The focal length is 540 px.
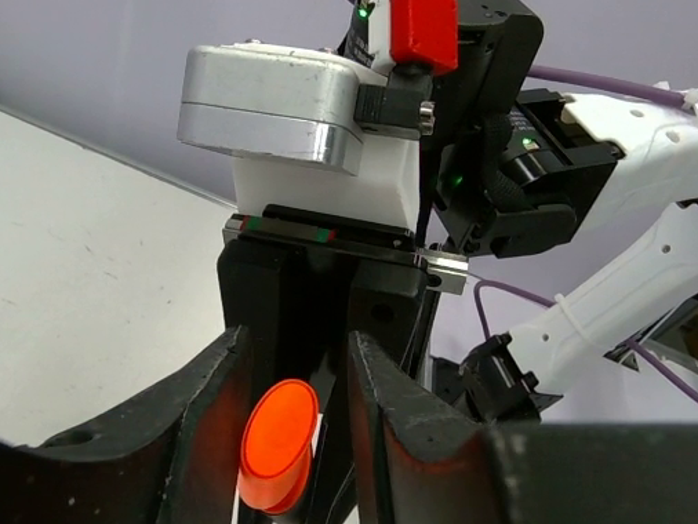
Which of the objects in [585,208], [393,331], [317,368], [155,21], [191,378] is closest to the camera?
[191,378]

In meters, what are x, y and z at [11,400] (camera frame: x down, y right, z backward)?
(0.119, -0.289, -0.441)

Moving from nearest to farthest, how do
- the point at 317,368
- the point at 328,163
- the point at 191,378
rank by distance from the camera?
the point at 191,378
the point at 328,163
the point at 317,368

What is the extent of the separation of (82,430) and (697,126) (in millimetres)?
334

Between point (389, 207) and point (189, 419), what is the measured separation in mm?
97

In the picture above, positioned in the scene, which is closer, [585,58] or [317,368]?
[317,368]

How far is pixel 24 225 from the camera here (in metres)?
0.576

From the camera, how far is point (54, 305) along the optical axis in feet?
1.712

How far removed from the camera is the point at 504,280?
2.751 ft

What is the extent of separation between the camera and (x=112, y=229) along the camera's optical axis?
623 mm

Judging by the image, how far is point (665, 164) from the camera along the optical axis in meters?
0.294

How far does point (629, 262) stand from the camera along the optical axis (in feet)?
1.493

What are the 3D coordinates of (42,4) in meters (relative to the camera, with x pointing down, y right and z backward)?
(-0.320, -0.381, -0.656)

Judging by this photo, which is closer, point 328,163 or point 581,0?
point 328,163

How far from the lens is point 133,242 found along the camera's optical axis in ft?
2.042

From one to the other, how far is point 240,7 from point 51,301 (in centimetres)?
39.2

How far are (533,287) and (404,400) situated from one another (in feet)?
2.607

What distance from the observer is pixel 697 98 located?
0.995ft

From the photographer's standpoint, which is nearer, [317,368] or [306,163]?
[306,163]

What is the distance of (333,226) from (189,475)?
0.100 meters

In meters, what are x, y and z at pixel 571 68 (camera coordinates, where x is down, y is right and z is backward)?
(-0.213, 0.244, -0.614)

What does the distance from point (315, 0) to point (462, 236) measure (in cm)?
45.9

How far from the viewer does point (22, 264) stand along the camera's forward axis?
54.1 centimetres
